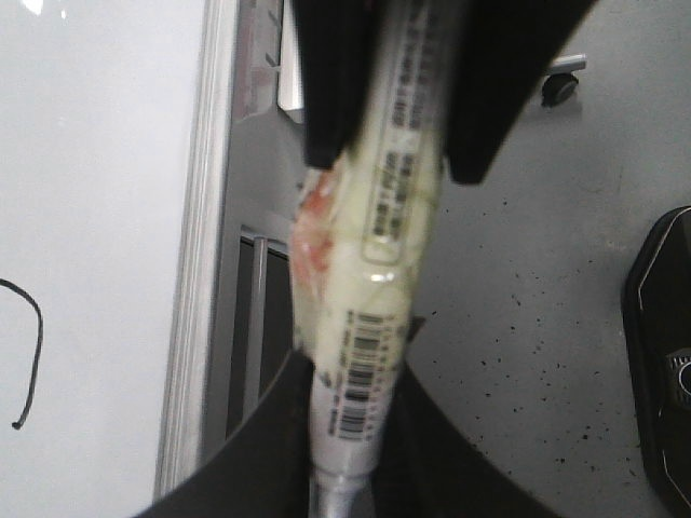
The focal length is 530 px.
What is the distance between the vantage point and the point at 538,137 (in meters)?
1.054

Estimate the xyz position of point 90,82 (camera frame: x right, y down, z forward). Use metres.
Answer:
(-0.119, -0.072, 0.251)

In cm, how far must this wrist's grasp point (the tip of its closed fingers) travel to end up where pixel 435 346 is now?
94.4

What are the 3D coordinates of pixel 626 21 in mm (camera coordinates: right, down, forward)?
(544, -420, 1043)

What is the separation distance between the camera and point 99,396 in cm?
22.9

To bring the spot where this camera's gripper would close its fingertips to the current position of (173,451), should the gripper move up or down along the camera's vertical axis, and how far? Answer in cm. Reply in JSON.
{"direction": "down", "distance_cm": 6.3}

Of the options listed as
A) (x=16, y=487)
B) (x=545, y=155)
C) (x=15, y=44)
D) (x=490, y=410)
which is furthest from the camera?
(x=545, y=155)

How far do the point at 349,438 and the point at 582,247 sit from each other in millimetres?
984

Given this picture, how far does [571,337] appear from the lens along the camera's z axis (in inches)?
37.08

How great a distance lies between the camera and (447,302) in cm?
104.0

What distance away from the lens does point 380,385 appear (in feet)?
0.279

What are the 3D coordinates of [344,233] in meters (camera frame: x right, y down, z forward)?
(0.000, -0.001, 0.079)

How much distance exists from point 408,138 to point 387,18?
0.052 ft

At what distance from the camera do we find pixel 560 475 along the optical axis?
0.899 m

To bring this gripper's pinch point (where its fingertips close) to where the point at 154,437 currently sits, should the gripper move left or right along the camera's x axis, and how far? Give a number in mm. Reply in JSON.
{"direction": "left", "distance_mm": 84}

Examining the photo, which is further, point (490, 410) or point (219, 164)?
point (490, 410)

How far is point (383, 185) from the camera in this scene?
77mm

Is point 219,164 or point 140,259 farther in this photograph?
point 219,164

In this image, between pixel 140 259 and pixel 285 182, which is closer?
pixel 140 259

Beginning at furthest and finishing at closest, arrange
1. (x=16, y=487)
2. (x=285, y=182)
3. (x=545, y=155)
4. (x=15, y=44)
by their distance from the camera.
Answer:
(x=545, y=155) → (x=285, y=182) → (x=15, y=44) → (x=16, y=487)

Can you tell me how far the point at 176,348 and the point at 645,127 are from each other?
995 mm

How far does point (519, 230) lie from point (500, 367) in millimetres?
260

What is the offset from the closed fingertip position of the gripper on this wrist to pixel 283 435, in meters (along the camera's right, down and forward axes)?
(-0.009, -0.004, -0.038)

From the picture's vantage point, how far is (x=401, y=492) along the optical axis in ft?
0.253

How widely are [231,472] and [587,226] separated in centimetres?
101.9

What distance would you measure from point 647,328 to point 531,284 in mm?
221

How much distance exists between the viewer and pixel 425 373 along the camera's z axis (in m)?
1.022
